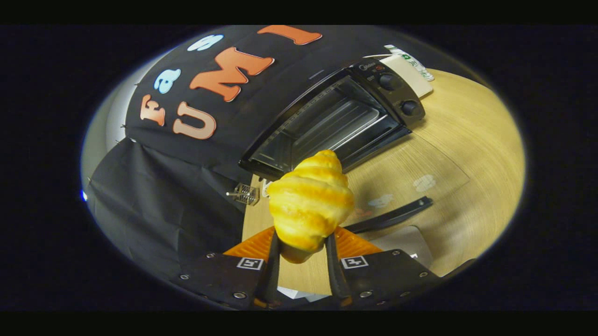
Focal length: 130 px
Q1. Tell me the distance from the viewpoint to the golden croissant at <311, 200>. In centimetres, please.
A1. Its depth is about 10.0 cm.

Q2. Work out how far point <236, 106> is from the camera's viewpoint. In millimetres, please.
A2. Its depth is about 597 mm.

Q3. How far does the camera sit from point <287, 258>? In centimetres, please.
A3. I'd estimate 10.9 cm.

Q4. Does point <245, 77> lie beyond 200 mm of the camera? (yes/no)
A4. yes

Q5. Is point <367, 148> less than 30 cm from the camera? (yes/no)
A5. yes

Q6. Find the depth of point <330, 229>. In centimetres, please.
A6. 10.0 cm or so.

